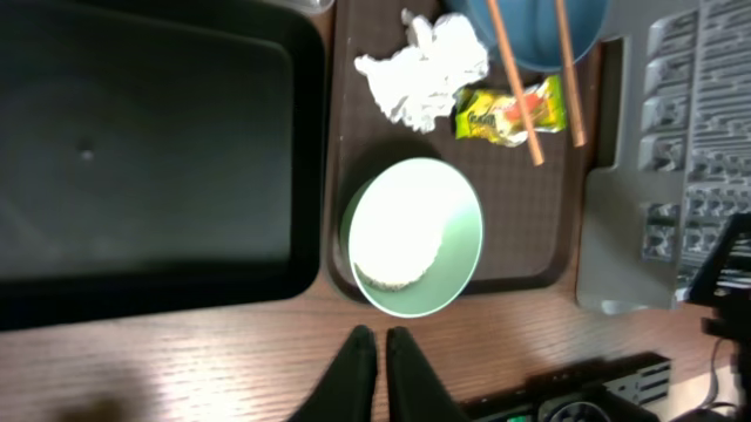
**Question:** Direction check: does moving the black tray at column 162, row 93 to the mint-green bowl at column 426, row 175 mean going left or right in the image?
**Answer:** right

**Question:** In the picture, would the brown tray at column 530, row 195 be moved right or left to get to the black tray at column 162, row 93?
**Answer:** left

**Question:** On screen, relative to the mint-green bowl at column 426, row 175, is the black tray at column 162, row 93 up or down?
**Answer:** up

